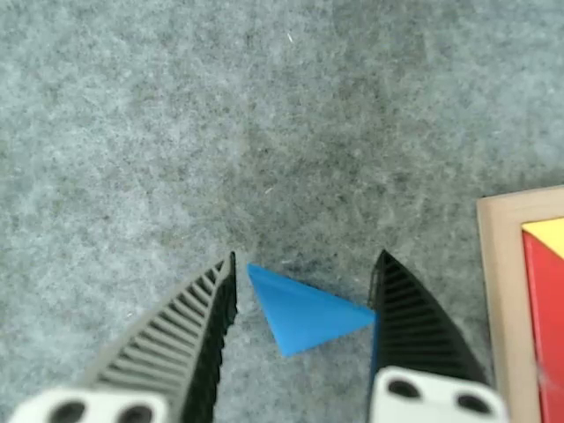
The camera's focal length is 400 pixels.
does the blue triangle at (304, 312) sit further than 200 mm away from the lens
nope

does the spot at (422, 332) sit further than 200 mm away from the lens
nope

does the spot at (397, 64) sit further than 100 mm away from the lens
yep

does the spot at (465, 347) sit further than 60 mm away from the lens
yep

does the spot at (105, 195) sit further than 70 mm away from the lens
yep

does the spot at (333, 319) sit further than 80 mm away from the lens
yep

